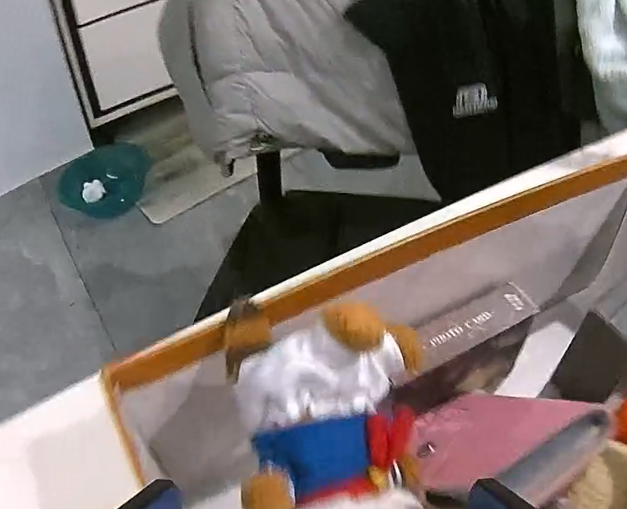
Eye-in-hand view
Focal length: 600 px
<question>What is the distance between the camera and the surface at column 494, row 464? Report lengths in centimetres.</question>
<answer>19.0 centimetres or so.</answer>
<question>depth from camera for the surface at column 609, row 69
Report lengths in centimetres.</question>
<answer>That's 47.8 centimetres.</answer>
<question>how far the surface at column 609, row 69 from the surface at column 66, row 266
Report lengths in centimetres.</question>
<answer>~116.8 centimetres</answer>
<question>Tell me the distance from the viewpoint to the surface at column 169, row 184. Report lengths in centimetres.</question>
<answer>Roughly 145.5 centimetres from the viewpoint.</answer>
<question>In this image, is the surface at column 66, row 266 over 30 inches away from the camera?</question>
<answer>Yes.</answer>
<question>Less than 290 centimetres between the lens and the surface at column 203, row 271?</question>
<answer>Yes.</answer>
